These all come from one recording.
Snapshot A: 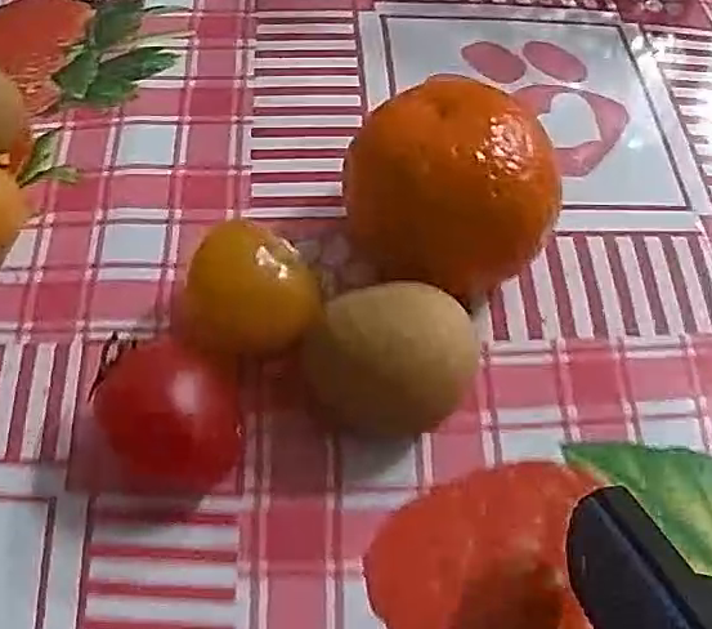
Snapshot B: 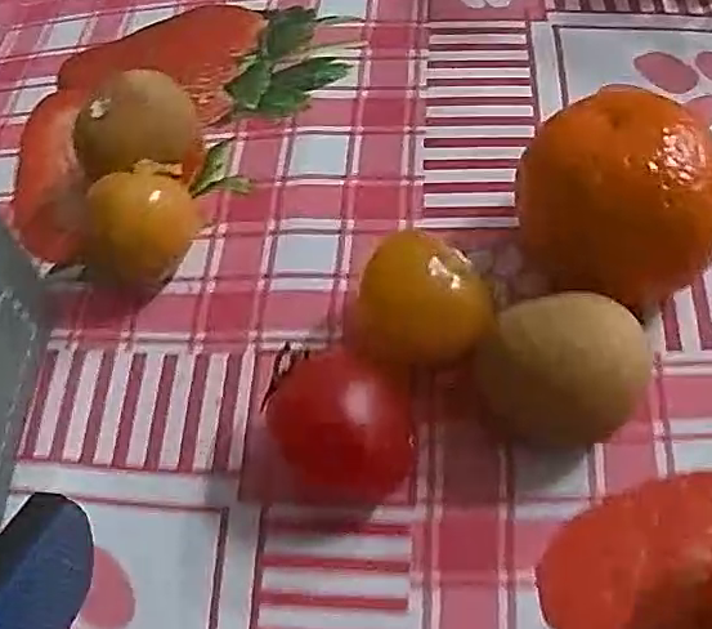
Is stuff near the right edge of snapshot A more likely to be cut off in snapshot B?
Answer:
Yes
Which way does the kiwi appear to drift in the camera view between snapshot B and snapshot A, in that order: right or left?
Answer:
Left
